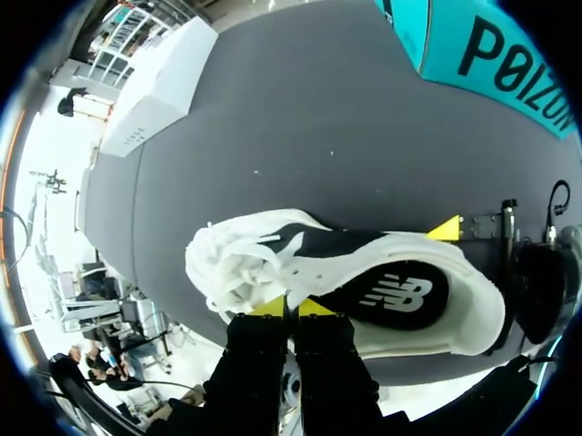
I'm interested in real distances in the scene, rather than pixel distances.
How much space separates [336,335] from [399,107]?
227 mm

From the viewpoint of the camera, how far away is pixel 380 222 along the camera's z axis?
0.574 ft

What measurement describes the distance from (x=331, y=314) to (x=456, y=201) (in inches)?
6.91

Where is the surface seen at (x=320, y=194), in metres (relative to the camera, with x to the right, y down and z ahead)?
(0.030, -0.029, 0.197)

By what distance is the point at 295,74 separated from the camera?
0.688 feet

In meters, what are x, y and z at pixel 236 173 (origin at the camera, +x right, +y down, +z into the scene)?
(-0.071, -0.063, 0.236)

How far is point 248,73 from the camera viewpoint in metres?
0.239

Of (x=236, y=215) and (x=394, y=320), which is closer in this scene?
(x=394, y=320)

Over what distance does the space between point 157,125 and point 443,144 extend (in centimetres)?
49.4

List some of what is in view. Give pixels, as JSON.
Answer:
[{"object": "laces", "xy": [232, 269]}]

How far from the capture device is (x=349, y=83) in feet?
0.603

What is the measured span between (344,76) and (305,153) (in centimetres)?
12.2

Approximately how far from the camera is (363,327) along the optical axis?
14.1 cm

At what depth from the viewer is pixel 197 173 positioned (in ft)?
0.866

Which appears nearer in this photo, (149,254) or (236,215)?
(236,215)

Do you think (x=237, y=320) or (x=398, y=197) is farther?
(x=398, y=197)

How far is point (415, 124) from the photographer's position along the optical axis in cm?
15.9

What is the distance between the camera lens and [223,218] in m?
0.242
